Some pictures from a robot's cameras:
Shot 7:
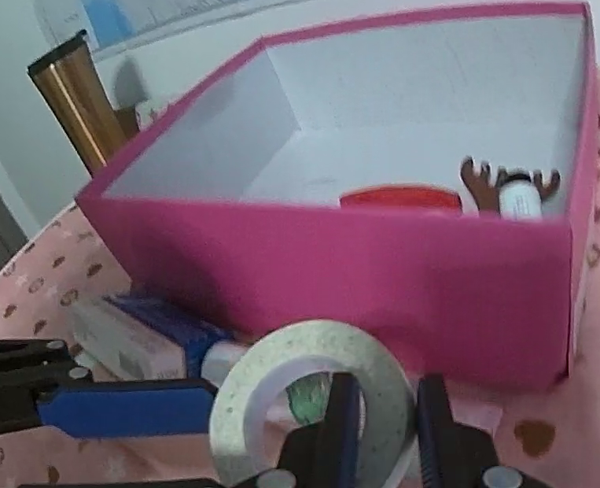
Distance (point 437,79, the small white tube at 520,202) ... 16.6 centimetres
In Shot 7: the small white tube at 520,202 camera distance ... 24.7 centimetres
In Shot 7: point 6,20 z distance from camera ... 77.5 centimetres
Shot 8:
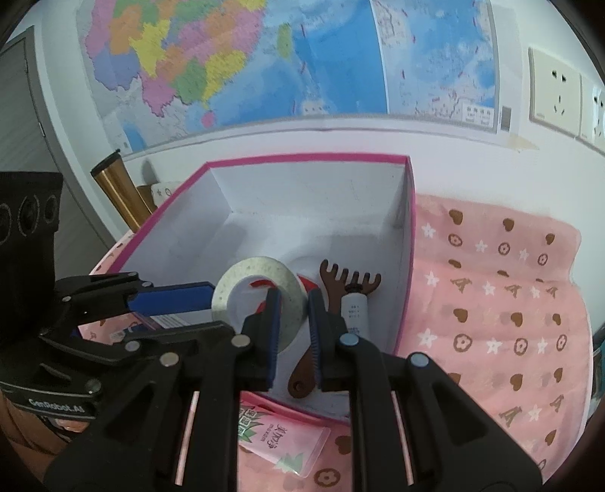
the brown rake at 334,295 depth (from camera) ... 23.0 centimetres
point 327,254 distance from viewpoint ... 28.5 centimetres
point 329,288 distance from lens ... 23.6 centimetres
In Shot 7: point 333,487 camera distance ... 7.7 centimetres
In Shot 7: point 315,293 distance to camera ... 22.2 centimetres
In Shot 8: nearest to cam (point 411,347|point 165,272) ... Point 411,347
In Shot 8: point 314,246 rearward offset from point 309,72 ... 8.1 centimetres
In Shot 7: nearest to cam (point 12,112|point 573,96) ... Point 573,96
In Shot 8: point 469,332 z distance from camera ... 16.9 centimetres
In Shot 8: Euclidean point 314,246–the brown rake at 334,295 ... 8.8 centimetres
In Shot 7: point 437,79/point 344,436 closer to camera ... Point 344,436
